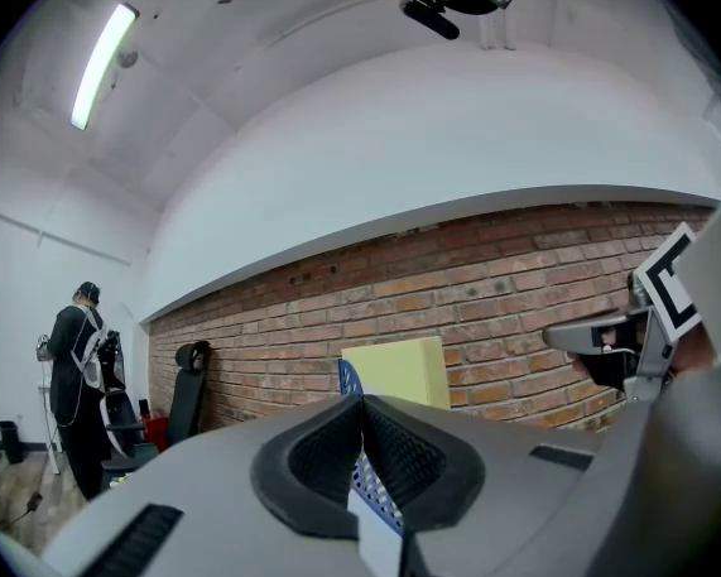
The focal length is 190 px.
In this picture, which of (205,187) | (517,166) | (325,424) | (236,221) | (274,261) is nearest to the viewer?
(325,424)

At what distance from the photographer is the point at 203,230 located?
0.939m

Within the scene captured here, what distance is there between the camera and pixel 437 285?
1.813ft

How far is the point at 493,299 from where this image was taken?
1.585 ft

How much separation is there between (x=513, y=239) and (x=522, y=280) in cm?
13.7

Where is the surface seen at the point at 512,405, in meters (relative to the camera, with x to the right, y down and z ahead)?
(0.423, 0.321, 0.387)

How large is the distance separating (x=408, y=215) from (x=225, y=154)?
1672 millimetres

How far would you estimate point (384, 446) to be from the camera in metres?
0.077

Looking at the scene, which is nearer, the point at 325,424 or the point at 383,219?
the point at 325,424

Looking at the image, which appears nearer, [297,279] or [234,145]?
[297,279]

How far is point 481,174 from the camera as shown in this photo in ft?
1.442

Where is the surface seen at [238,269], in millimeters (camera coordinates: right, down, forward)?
(-503, -83, 709)

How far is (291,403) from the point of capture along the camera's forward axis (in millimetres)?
626

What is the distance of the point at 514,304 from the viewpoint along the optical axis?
1.496 ft

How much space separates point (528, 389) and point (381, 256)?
23.97 inches

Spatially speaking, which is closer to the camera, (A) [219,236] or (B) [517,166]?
(B) [517,166]

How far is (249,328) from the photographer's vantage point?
2.606 feet

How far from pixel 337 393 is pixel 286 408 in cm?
24.8

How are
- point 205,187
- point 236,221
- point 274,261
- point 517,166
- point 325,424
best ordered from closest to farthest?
point 325,424 < point 517,166 < point 274,261 < point 236,221 < point 205,187

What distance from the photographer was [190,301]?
0.989 m

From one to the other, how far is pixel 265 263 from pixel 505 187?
0.829 meters

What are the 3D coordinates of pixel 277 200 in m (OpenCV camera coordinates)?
(-0.334, -0.360, 0.703)

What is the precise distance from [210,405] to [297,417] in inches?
49.21
